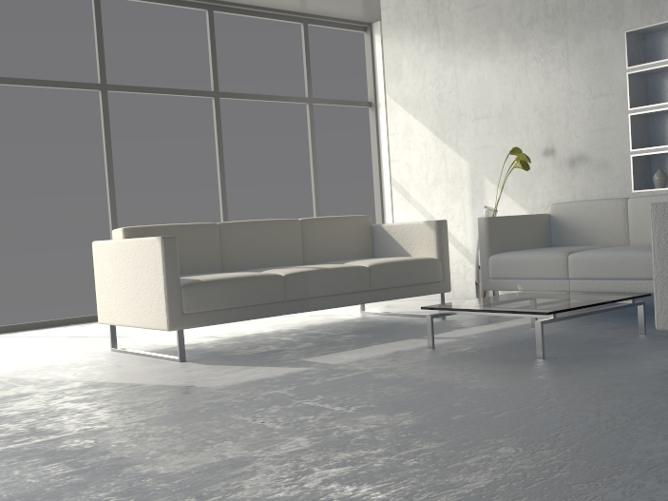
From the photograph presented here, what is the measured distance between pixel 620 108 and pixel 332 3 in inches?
119

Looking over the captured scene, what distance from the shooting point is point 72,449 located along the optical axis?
2415 mm

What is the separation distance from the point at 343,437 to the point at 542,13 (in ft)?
13.5

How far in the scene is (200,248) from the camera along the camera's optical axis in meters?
4.71

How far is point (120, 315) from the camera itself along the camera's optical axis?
4.33 meters

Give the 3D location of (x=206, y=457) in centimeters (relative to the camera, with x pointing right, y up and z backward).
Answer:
(-33, -54, -221)

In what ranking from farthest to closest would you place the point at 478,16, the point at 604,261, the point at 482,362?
the point at 478,16
the point at 604,261
the point at 482,362

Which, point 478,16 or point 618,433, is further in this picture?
point 478,16

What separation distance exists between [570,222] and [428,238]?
3.02 ft

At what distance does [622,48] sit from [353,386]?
10.4 ft

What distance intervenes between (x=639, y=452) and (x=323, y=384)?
1414 mm

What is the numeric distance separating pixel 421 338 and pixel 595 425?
1981mm

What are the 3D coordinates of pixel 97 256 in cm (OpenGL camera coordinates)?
(-124, -3, -450)

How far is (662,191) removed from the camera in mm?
4951

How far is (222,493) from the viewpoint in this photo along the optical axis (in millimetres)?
1884

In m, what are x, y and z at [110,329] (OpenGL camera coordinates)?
(-1.19, -0.42, -4.57)

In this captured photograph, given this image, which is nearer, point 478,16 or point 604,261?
point 604,261

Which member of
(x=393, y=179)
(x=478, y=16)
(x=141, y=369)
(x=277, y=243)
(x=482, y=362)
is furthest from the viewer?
(x=393, y=179)

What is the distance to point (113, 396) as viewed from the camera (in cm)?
320

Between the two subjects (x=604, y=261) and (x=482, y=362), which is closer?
(x=482, y=362)

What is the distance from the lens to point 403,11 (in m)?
6.61

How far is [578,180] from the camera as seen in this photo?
542cm

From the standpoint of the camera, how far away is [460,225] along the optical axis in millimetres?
6274
